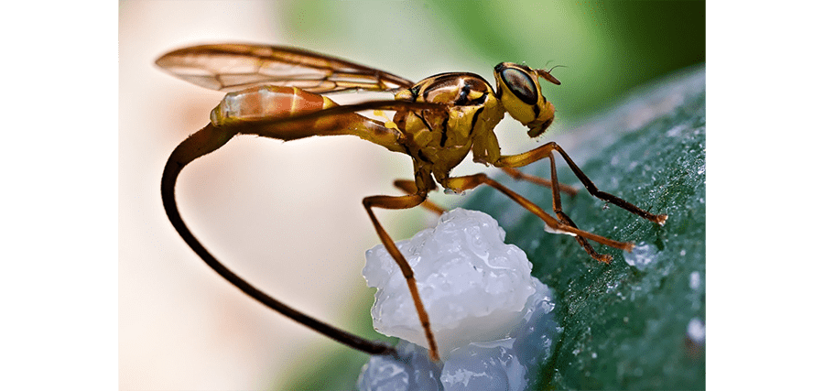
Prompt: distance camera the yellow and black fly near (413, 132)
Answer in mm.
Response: 37

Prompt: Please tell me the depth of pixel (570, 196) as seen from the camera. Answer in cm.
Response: 4.1

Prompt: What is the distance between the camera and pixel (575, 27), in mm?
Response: 47

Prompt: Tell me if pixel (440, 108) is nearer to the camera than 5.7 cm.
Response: yes

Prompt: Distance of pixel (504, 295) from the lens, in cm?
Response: 3.2

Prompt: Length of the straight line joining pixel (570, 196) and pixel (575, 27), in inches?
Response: 0.4

